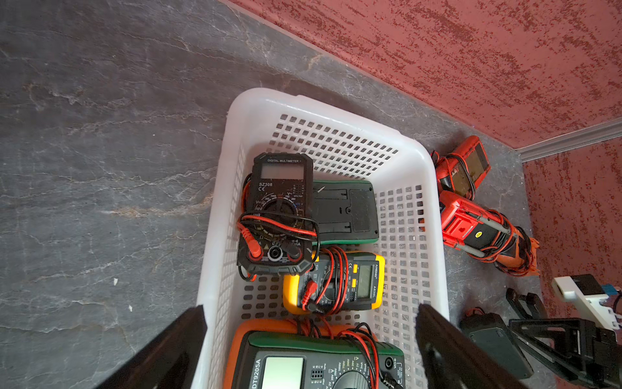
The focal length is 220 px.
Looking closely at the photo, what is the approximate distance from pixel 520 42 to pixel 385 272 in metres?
0.428

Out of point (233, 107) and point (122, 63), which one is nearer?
point (233, 107)

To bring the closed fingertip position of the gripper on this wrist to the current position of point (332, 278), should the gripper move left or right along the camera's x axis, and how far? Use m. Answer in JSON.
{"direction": "right", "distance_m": 0.028}

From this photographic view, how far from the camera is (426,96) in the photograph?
1.652 feet

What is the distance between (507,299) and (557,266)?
0.246 metres

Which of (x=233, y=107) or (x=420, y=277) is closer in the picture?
(x=233, y=107)

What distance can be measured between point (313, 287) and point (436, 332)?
169 millimetres

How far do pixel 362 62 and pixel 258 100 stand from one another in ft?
1.059

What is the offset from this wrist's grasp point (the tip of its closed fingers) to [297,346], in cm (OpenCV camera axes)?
(-1.0, 8.0, 10.2)

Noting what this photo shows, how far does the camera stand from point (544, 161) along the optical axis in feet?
2.093

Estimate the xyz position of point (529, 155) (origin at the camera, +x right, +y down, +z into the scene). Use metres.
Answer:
(0.661, -0.105, 0.654)

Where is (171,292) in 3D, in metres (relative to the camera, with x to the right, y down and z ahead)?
(-0.146, 0.099, 0.231)

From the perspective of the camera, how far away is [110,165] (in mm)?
230

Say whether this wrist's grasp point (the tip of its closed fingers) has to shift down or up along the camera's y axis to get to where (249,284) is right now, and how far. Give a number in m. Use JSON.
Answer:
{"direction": "down", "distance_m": 0.051}

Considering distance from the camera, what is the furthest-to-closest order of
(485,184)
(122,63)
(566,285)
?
1. (485,184)
2. (566,285)
3. (122,63)

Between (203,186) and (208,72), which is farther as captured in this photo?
(208,72)

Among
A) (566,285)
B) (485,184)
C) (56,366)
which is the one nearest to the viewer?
(56,366)

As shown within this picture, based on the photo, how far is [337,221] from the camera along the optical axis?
0.287 m

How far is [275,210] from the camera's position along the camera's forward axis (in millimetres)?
211

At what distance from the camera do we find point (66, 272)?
7.92 inches

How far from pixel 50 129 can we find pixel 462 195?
0.583m

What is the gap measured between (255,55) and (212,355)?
1.138 ft

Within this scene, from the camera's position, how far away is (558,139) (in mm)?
598

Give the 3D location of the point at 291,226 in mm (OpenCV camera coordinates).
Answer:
(-16, 29, 202)

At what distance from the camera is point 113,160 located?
231 millimetres

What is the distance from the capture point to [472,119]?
56.6cm

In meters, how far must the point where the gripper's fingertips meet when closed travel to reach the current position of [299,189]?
0.136
